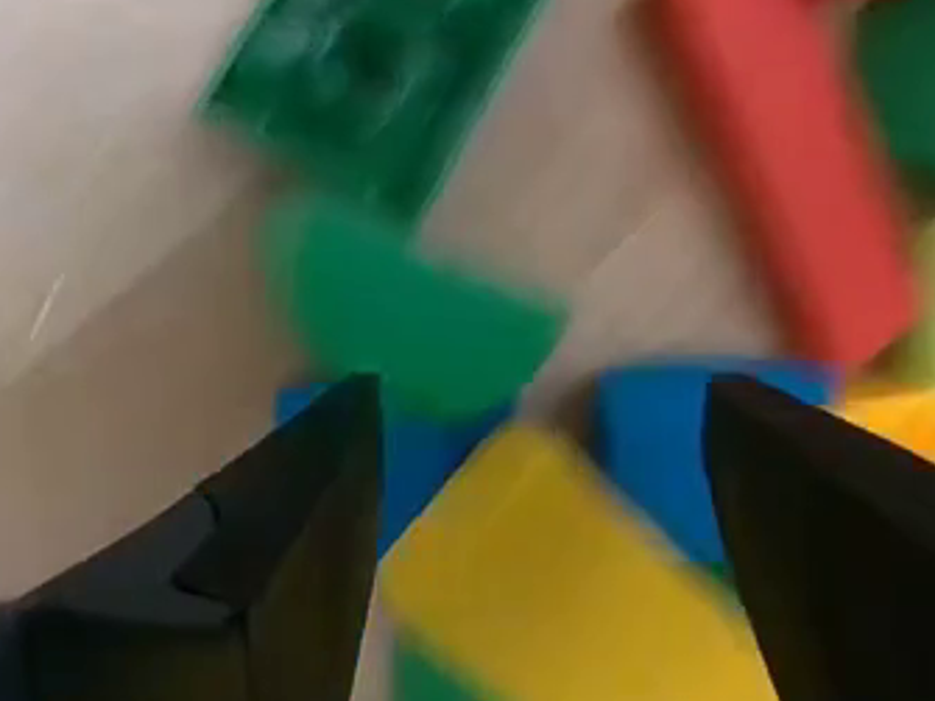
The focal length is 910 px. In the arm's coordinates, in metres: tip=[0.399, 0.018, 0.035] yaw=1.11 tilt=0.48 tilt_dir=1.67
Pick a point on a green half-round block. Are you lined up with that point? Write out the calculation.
Green half-round block: at (403, 316)
Where the gripper would land: (484, 400)
Gap right in the image ≈ -0.011 m
Gap up in the image ≈ 0.011 m
Image right, in the arm's axes = (cos(yaw), sin(yaw)) = (cos(1.11), sin(1.11)) = (0.445, 0.896)
Image up, in the arm's axes = (-sin(yaw), cos(yaw)) = (-0.896, 0.445)
Move = gap right · image right + gap up · image up = -0.011 · (0.445, 0.896) + 0.011 · (-0.896, 0.445) = (-0.015, -0.005) m
Target = tip + move = (0.399, 0.018) + (-0.015, -0.005) = (0.384, 0.013) m
Distance to move = √((-0.015)² + (-0.005)²) = 0.016 m
Lined up (within 0.02 m)? 0.016 < 0.02, so yes
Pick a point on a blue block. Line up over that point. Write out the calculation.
Blue block: at (651, 395)
Where the gripper would land: (484, 400)
Gap right in the image ≈ 0.032 m
Gap up in the image ≈ -0.004 m
Image right, in the arm's axes = (cos(yaw), sin(yaw)) = (cos(1.11), sin(1.11)) = (0.445, 0.896)
Image up, in the arm's axes = (-sin(yaw), cos(yaw)) = (-0.896, 0.445)
Move = gap right · image right + gap up · image up = 0.032 · (0.445, 0.896) + (-0.004) · (-0.896, 0.445) = (0.018, 0.027) m
Target = tip + move = (0.399, 0.018) + (0.018, 0.027) = (0.417, 0.045) m
Distance to move = √(0.018² + 0.027²) = 0.032 m
Lined up before moving (within 0.02 m)? 0.032 ≥ 0.02, so no
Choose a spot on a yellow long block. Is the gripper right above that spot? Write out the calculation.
Yellow long block: at (905, 414)
Where the gripper would land: (484, 400)
Gap right in the image ≈ 0.083 m
Gap up in the image ≈ -0.012 m
Image right, in the arm's axes = (cos(yaw), sin(yaw)) = (cos(1.11), sin(1.11)) = (0.445, 0.896)
Image up, in the arm's axes = (-sin(yaw), cos(yaw)) = (-0.896, 0.445)
Move = gap right · image right + gap up · image up = 0.083 · (0.445, 0.896) + (-0.012) · (-0.896, 0.445) = (0.048, 0.069) m
Target = tip + move = (0.399, 0.018) + (0.048, 0.069) = (0.447, 0.087) m
Distance to move = √(0.048² + 0.069²) = 0.084 m
Lined up (within 0.02 m)? 0.084 ≥ 0.02, so no
